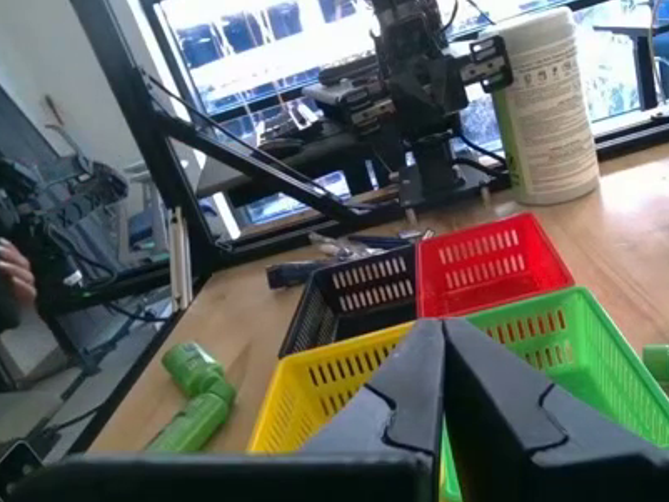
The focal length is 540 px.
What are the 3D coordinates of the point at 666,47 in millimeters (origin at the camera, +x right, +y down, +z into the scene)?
(1579, -971, 2379)

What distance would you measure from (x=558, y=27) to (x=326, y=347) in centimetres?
43.0

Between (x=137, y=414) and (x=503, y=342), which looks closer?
(x=503, y=342)

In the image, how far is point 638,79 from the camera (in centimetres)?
235.8

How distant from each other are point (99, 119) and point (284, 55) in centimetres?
123.8

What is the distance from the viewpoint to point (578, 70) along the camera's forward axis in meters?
0.578

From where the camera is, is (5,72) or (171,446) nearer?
(171,446)

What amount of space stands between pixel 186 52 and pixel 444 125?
3.325m

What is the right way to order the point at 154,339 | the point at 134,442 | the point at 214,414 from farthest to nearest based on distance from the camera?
the point at 154,339 > the point at 134,442 > the point at 214,414

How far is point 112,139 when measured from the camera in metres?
3.625

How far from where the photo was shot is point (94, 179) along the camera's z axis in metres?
1.023

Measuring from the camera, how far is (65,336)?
2.841 metres

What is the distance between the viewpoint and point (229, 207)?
43.72 inches

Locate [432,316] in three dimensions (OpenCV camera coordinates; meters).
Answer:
(0.079, 0.051, 0.422)

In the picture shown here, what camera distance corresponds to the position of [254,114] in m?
3.660

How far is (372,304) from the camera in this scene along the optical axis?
1.772 feet

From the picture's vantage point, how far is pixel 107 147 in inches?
143.57

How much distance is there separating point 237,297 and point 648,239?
474mm

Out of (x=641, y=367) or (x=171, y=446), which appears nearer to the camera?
(x=641, y=367)

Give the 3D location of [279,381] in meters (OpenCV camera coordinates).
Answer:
(-0.036, 0.090, 0.381)

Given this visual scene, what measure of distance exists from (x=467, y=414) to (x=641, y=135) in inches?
29.90

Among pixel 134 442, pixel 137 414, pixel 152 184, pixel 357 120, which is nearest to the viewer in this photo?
pixel 134 442

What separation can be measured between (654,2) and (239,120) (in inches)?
99.81
